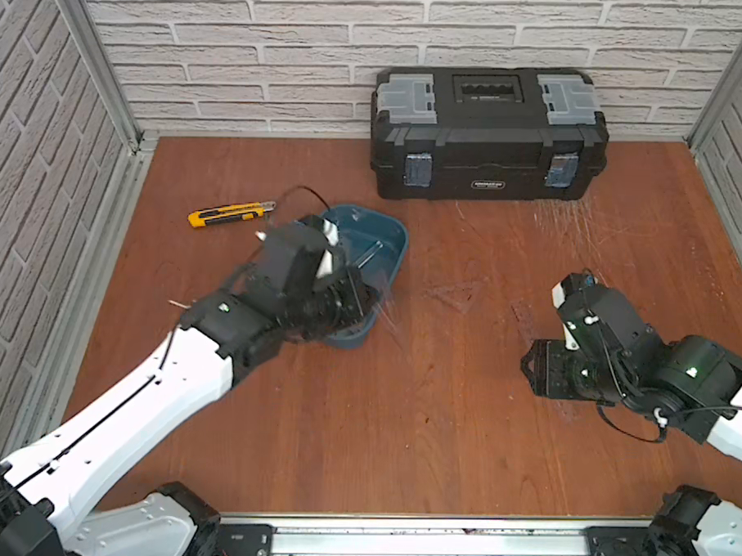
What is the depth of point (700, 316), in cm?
98.4
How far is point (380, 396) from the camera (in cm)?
89.6
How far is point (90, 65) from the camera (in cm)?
109.0
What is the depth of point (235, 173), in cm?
117.0
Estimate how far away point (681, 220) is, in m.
1.109
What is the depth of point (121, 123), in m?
1.220
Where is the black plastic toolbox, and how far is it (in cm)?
(438, 133), 100.2 cm
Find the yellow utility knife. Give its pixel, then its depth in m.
(245, 211), 1.093 m
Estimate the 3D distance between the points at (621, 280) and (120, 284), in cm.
86.4
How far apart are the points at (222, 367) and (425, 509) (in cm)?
42.9
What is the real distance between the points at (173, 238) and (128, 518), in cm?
56.8
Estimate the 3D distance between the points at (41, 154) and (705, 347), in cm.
95.8
